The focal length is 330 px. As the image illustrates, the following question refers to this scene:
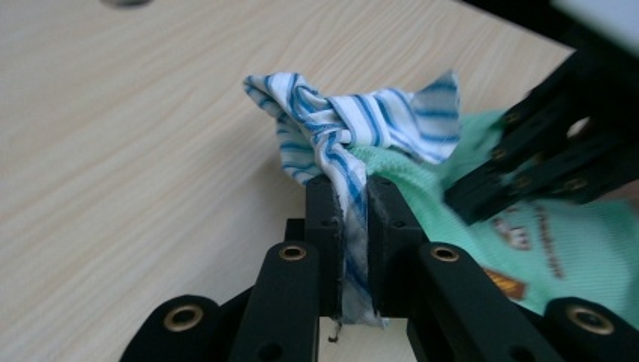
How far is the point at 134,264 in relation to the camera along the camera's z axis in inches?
6.67

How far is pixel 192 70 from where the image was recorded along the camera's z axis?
258 mm

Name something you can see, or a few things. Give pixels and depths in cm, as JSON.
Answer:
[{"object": "blue-and-white striped cloth", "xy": [354, 125], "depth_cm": 13.2}]

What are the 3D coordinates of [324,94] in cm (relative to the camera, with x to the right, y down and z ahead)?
(0.4, -6.9, 26.1)

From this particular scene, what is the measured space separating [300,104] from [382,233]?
0.239 feet

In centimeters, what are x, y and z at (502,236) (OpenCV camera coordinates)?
(10.8, 3.2, 19.2)

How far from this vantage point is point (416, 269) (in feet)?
0.235

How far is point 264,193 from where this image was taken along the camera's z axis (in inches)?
7.99

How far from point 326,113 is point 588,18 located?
0.342 feet

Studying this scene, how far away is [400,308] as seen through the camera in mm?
79

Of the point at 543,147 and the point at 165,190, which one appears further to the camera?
the point at 165,190

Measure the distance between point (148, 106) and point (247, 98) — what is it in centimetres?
7.0

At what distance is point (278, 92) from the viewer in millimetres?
135

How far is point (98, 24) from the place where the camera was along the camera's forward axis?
276 mm

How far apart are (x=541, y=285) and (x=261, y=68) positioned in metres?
0.245

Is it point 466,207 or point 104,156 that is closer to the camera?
point 466,207

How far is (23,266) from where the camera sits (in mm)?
163

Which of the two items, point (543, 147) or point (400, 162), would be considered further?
point (543, 147)
